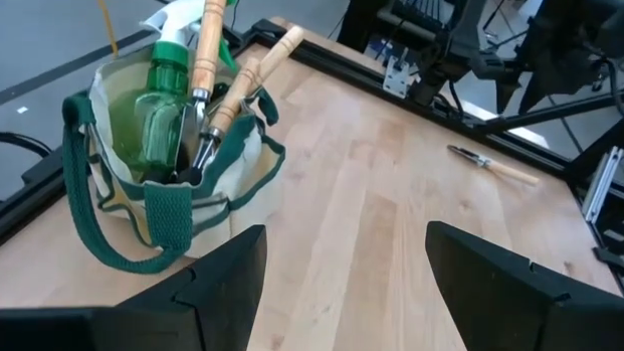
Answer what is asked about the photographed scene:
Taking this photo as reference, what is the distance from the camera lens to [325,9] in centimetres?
348.0

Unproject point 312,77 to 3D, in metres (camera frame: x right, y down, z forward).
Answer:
(0.000, -0.192, 0.643)

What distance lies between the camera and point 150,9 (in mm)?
2375

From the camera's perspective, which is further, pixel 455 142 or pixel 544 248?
pixel 455 142

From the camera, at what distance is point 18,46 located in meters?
1.67

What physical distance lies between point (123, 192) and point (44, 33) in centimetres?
224.6

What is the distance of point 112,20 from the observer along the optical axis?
6.930ft

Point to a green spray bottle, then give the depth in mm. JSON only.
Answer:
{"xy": [167, 104], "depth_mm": 272}

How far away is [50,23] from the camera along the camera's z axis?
6.219ft

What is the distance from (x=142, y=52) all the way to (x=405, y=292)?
355 mm

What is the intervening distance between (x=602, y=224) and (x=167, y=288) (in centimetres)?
83.4

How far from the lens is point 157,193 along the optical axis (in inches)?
7.46

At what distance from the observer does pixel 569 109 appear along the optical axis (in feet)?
1.94

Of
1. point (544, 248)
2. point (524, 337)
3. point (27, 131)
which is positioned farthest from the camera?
point (27, 131)

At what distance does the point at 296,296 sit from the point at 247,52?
482mm

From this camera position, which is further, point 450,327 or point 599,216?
point 599,216

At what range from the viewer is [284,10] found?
3.11 metres

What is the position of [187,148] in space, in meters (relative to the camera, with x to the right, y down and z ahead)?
(-0.092, -0.020, 0.241)
